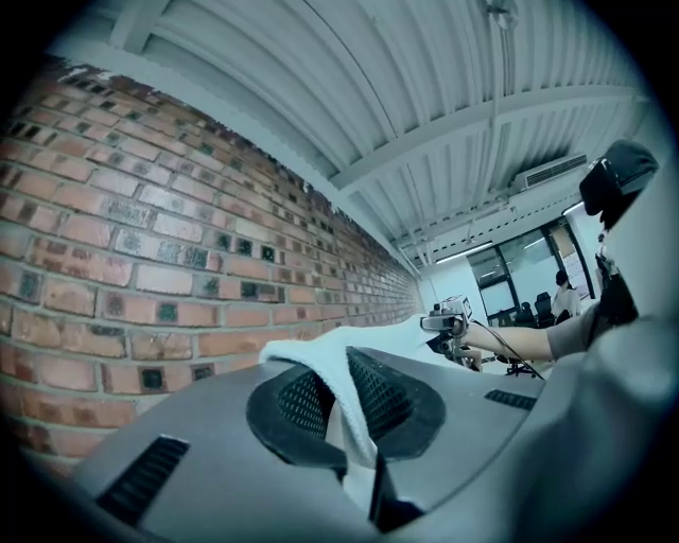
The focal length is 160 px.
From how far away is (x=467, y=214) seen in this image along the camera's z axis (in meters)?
1.93

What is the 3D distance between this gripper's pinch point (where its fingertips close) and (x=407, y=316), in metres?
1.90

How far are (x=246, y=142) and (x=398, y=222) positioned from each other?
82.66 inches

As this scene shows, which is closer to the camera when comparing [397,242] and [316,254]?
[316,254]

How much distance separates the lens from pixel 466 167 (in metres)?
1.28

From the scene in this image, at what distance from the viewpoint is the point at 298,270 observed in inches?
21.10

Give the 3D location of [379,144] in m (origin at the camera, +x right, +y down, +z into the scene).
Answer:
(0.326, -1.001, 1.063)

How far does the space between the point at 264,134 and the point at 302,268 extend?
28.13 inches

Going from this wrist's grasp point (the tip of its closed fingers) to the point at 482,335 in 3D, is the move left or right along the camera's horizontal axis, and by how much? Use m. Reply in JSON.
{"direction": "right", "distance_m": 0.369}

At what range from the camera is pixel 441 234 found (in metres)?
2.25

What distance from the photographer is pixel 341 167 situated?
4.010 ft

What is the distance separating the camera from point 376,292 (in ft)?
3.61

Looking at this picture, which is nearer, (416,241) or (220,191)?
(220,191)

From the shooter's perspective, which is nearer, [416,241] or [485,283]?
[416,241]

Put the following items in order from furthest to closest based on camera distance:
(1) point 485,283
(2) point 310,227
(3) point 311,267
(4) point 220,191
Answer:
(1) point 485,283 > (2) point 310,227 > (3) point 311,267 > (4) point 220,191

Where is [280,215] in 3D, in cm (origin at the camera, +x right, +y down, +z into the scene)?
(-21.0, -19.9, 54.8)

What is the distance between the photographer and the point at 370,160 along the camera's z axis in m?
1.11

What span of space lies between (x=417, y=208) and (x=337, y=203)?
1385 mm

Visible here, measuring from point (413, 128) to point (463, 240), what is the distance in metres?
3.21

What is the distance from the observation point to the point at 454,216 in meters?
2.06

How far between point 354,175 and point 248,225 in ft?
3.48

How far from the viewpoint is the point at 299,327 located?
18.11 inches

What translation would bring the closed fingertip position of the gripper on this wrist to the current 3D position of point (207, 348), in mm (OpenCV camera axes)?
(-265, 101, 135)

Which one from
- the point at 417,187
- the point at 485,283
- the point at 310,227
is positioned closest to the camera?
the point at 310,227

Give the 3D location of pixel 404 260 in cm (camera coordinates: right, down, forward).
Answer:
(117.6, -17.5, 270.8)

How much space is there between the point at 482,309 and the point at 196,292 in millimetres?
4510

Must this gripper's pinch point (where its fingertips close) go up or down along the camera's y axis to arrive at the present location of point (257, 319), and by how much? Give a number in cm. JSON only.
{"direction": "down", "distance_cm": 6.8}
